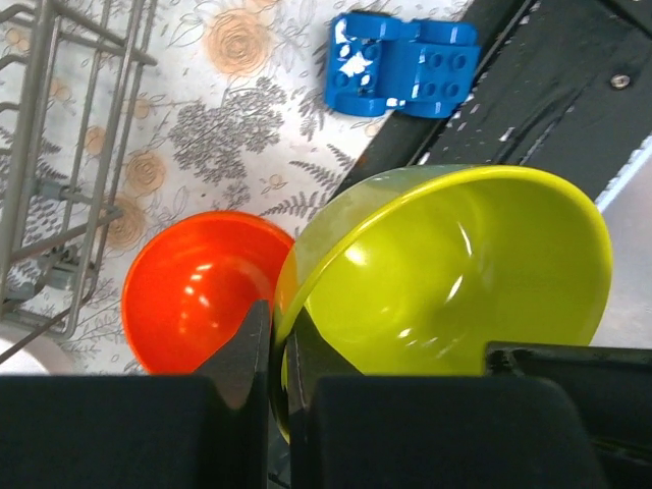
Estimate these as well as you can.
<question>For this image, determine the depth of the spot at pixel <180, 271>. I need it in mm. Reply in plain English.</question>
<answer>I'd say 249 mm.</answer>
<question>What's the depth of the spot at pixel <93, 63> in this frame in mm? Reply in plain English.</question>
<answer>Looks like 274 mm.</answer>
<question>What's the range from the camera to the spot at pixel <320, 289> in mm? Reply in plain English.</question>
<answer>162 mm.</answer>
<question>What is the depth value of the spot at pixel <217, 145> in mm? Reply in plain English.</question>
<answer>The camera is 294 mm from the spot at pixel <217, 145>.</answer>
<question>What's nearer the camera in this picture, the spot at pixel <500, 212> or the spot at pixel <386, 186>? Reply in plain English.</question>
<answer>That's the spot at pixel <386, 186>.</answer>
